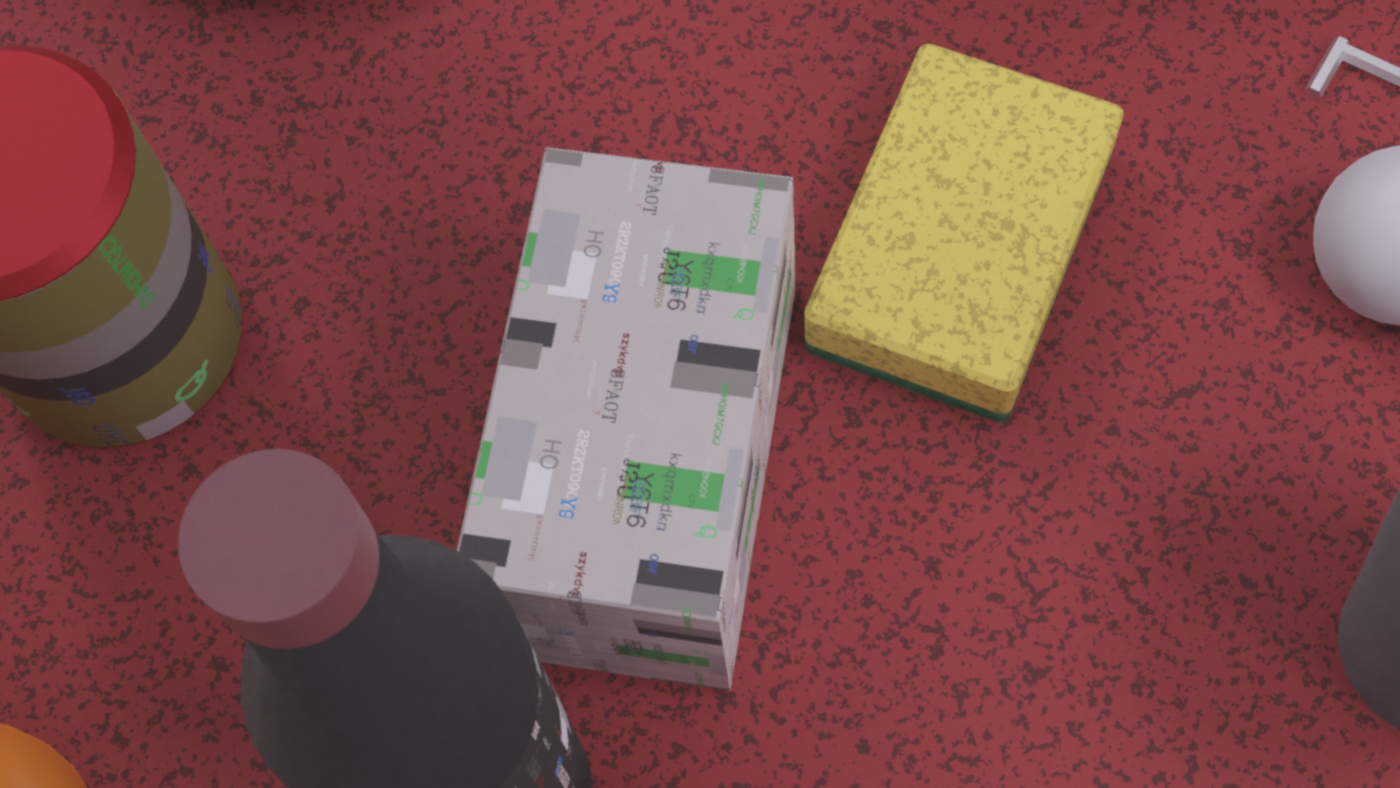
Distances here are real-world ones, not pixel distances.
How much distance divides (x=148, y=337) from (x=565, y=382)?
12.0 cm

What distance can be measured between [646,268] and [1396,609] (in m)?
0.20

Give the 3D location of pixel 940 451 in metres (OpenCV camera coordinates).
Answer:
(0.070, 0.017, 0.568)

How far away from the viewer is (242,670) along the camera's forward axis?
1.329 ft

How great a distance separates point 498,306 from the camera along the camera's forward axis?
0.59 meters

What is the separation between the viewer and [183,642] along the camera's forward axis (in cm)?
55.8

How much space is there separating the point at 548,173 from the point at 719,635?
133mm

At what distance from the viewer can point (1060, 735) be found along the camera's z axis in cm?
53.5

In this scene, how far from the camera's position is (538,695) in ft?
1.41

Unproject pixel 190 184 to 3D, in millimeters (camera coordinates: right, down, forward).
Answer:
(-160, -66, 614)

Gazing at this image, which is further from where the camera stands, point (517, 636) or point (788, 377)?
point (788, 377)

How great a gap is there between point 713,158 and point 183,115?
0.558 ft

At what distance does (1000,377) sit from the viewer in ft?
1.79

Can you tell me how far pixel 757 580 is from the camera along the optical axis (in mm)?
556

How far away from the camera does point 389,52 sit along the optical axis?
24.75 inches

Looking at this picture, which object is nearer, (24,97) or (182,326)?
(24,97)

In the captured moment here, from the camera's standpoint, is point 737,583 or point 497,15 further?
point 497,15
